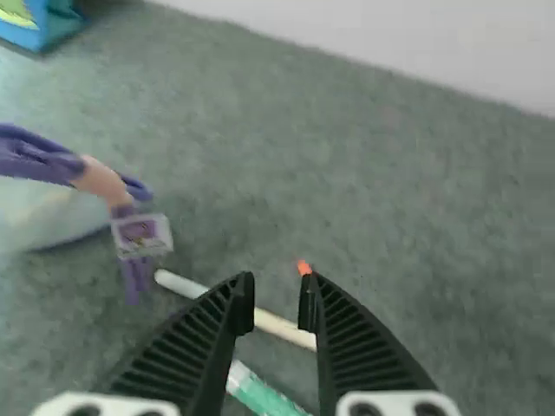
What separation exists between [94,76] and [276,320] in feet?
1.100

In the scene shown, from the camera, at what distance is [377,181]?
35.4 cm

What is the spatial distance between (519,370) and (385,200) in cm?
15.8

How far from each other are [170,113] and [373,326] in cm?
35.6

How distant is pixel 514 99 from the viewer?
15.53 inches

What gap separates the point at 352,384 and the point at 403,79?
0.398 metres

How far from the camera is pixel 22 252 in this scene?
322mm

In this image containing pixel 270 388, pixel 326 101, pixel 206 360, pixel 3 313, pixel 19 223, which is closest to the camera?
pixel 206 360

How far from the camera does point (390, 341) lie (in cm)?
9.2

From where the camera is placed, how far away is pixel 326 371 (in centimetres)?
8.8

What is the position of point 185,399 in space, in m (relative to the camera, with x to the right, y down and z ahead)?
(-0.020, 0.038, 0.077)

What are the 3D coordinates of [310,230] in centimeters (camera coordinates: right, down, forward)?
(2.0, 1.9, 33.0)

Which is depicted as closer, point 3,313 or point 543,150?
point 3,313

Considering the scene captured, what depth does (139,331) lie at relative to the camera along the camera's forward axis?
29.0 centimetres

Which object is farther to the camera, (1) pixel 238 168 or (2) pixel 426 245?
(1) pixel 238 168

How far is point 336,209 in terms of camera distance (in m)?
0.340

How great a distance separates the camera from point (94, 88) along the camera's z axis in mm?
419

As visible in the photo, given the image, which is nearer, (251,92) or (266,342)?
(266,342)

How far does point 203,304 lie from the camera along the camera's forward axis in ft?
0.355

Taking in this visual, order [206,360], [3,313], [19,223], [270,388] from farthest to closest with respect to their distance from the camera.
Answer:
[19,223] → [3,313] → [270,388] → [206,360]

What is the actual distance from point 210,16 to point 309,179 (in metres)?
0.270

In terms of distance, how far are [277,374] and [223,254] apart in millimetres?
102

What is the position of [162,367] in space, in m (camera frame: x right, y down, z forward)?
(-0.026, 0.034, 0.084)
